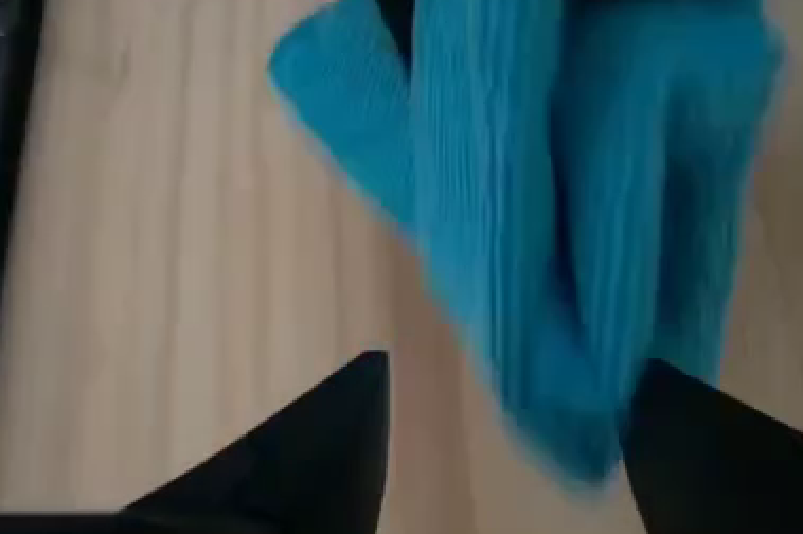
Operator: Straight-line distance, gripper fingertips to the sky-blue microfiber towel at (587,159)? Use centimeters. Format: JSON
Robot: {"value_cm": 3.8}
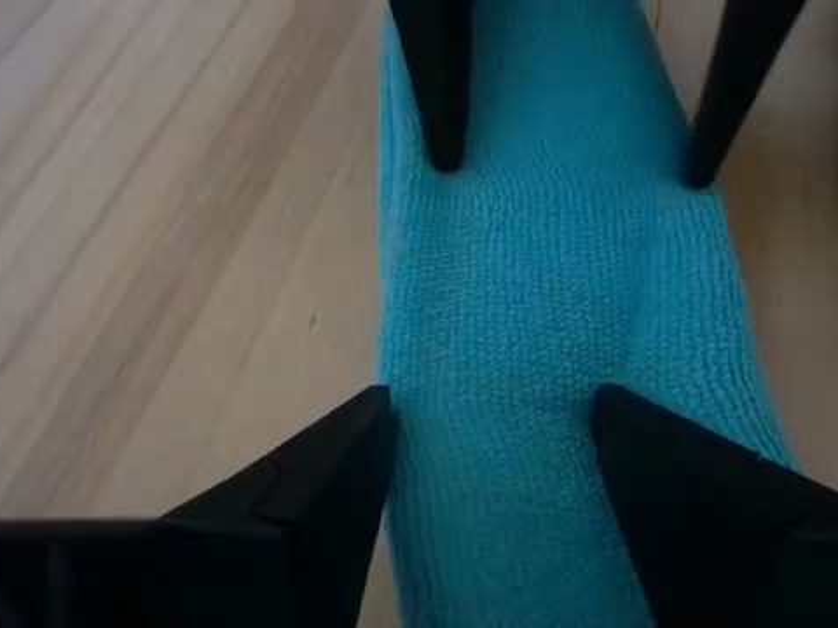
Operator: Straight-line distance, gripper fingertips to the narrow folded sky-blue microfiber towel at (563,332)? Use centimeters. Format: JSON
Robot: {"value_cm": 2.1}
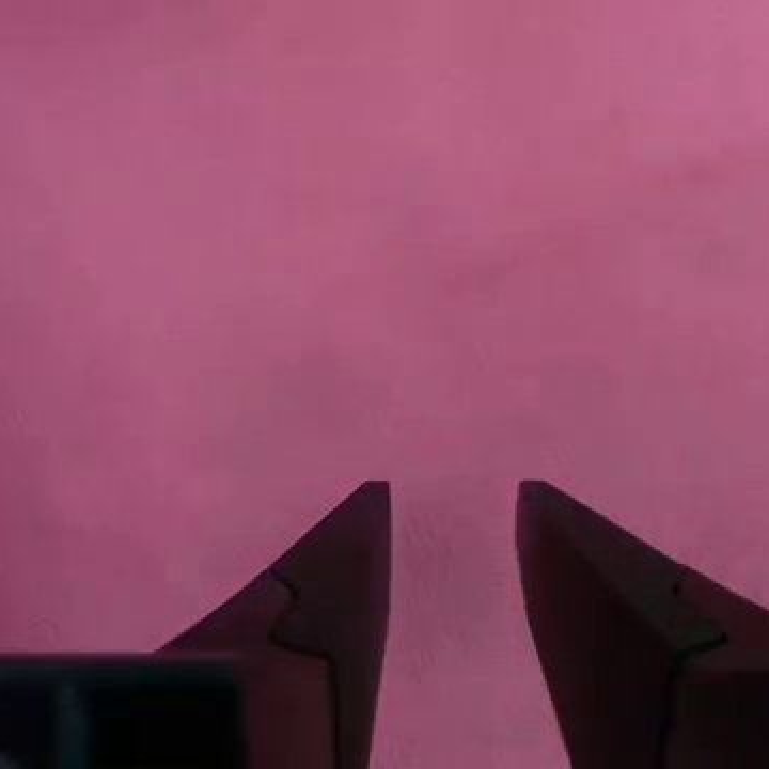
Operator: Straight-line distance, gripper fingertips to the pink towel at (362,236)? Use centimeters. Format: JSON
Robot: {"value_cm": 6.1}
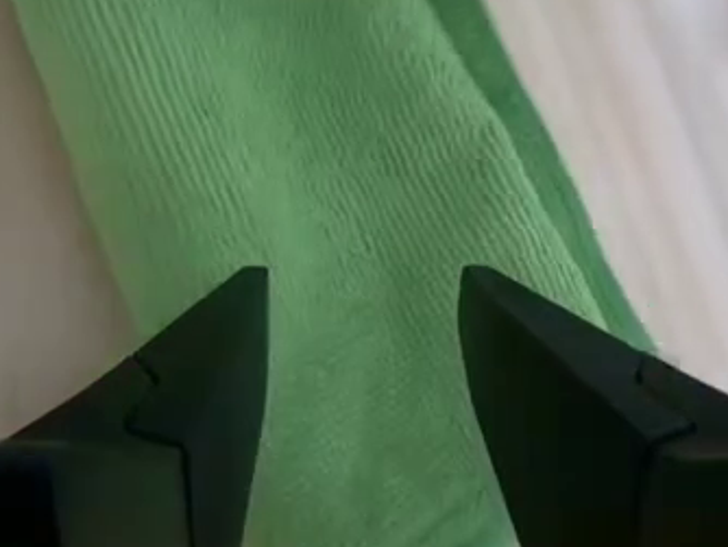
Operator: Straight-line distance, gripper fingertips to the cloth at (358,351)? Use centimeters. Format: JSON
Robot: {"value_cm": 3.1}
